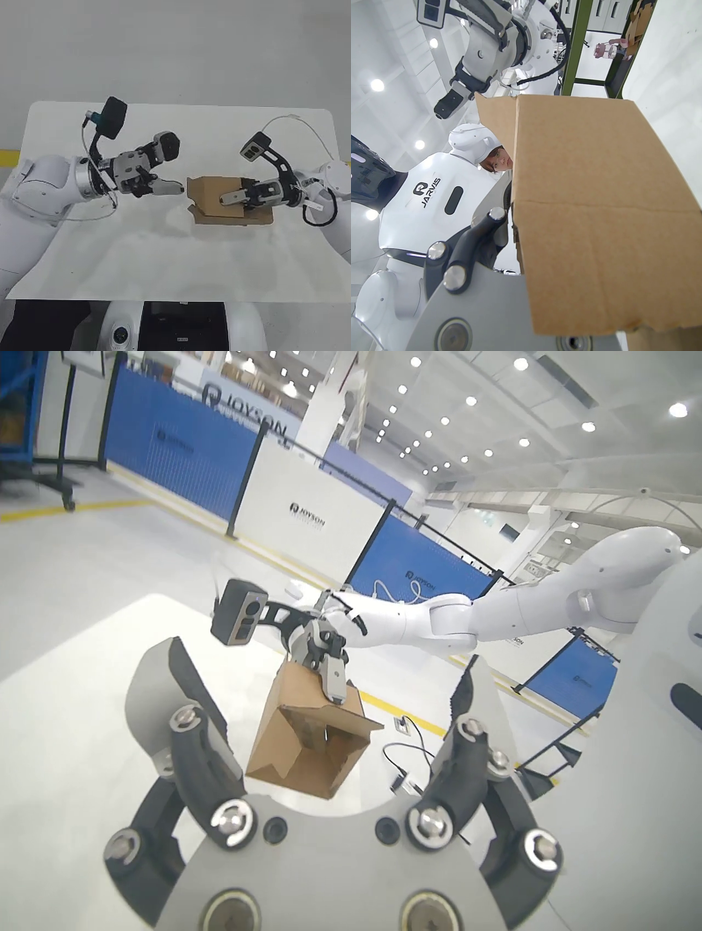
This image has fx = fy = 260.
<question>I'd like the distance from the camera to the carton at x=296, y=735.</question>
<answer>22.0 cm</answer>
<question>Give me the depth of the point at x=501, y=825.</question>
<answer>7.1 cm</answer>
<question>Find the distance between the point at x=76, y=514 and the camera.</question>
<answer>179.3 cm</answer>
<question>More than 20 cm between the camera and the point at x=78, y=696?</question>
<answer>yes</answer>
